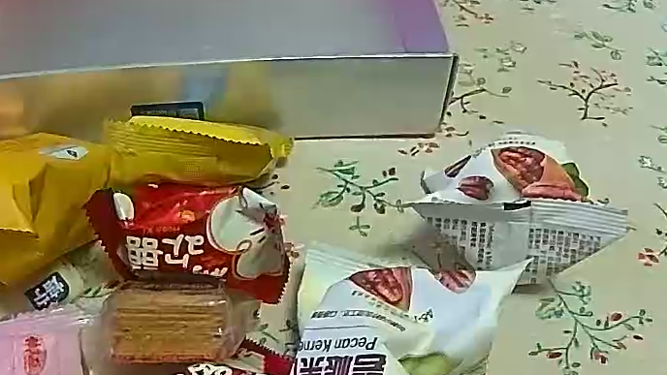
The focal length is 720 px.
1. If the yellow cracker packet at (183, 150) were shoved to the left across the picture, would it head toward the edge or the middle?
the edge
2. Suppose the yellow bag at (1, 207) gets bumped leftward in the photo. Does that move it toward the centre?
no
